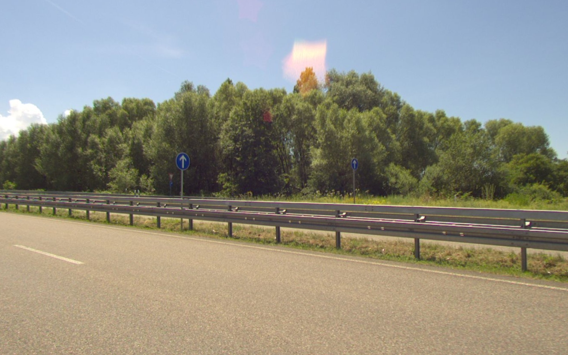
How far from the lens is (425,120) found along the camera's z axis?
70.1 metres

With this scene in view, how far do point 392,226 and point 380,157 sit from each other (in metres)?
35.2

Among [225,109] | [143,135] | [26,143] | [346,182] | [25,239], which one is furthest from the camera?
[26,143]

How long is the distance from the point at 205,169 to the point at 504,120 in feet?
192

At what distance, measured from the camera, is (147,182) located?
2092 inches

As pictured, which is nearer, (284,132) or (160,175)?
(284,132)

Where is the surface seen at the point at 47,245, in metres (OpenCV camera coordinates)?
(-5.79, 1.63, 10.37)

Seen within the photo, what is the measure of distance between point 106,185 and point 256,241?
170 feet

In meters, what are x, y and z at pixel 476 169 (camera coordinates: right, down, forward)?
(19.40, -0.82, 43.46)

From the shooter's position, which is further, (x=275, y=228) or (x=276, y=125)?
(x=276, y=125)

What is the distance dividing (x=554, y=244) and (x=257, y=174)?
122ft

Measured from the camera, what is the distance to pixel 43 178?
7547 centimetres

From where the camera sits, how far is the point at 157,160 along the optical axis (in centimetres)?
4997

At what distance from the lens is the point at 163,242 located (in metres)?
10.9

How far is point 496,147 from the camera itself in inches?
1684

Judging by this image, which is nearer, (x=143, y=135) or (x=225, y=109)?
(x=225, y=109)

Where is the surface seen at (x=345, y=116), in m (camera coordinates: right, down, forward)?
(6.19, -5.99, 43.40)

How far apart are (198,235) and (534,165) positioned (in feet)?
166

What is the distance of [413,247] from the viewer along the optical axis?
9551mm

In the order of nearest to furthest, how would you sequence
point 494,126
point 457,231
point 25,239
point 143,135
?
point 457,231
point 25,239
point 143,135
point 494,126

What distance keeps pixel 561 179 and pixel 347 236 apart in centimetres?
5043

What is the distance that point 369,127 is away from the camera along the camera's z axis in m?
44.3

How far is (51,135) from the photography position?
63.1 m
